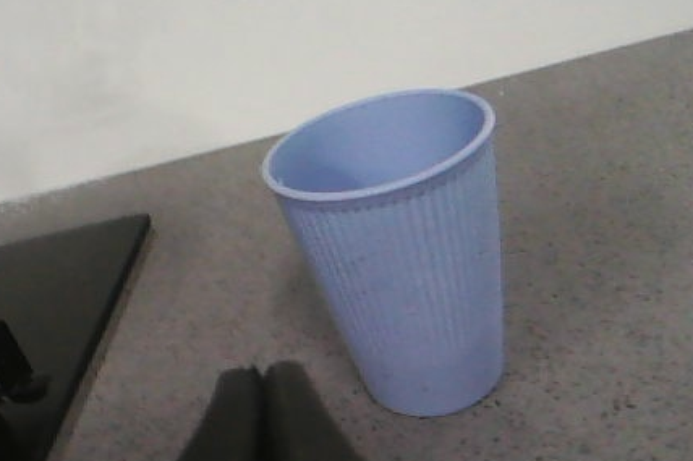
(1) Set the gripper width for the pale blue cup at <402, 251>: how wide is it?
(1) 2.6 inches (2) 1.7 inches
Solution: (1) 2.6 inches
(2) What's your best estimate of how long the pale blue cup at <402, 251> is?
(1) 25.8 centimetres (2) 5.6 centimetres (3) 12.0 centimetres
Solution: (3) 12.0 centimetres
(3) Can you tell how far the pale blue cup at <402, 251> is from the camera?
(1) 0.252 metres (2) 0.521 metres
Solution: (1) 0.252 metres
